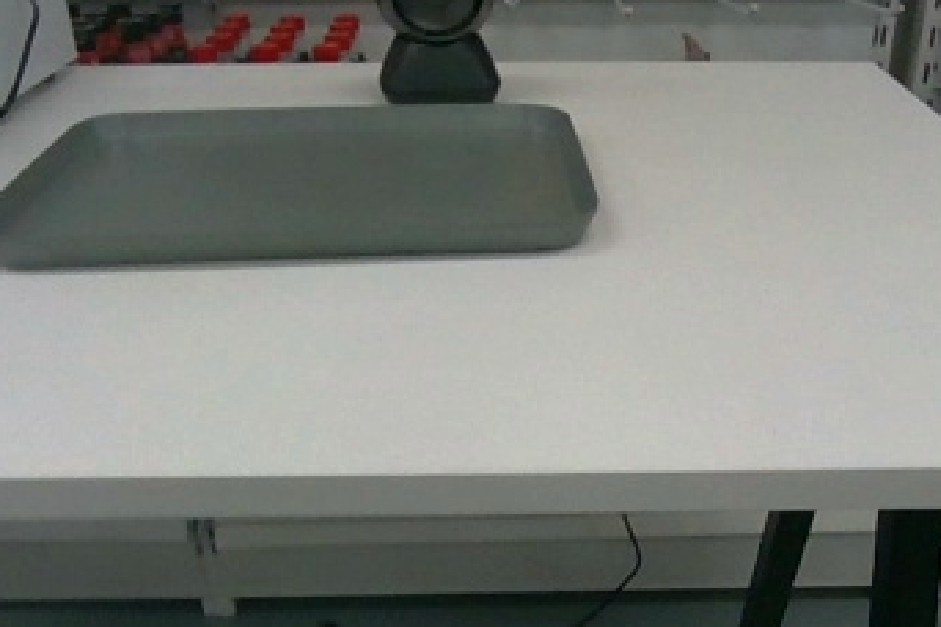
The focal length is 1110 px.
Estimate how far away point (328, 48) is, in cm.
123.7
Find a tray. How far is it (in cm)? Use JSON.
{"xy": [526, 177], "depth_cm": 74.5}
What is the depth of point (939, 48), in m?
1.524
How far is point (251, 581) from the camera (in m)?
1.447
